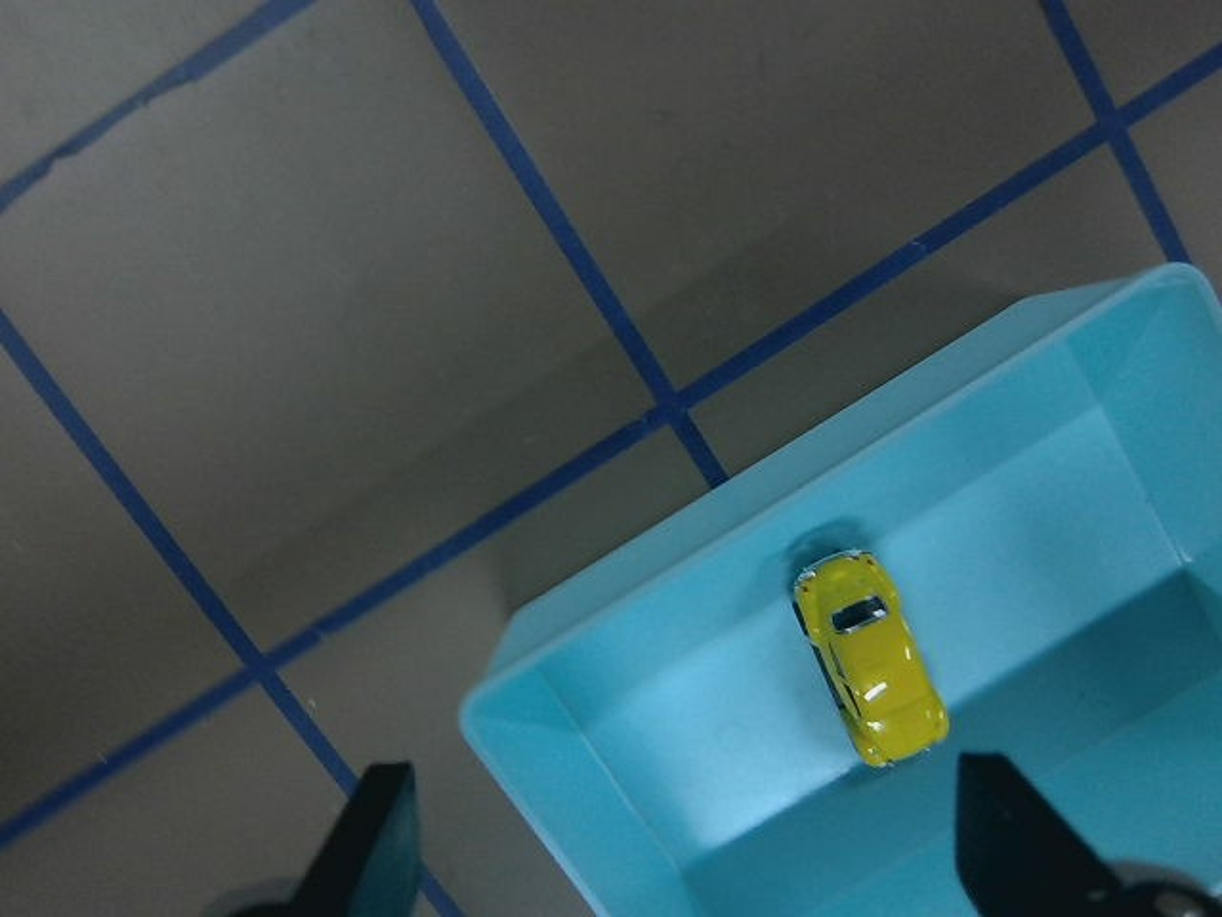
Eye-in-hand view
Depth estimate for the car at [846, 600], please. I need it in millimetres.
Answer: The camera is 409 mm from the car at [846, 600].
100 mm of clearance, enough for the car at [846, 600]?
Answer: Yep
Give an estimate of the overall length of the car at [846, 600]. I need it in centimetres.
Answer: That's around 10 cm.
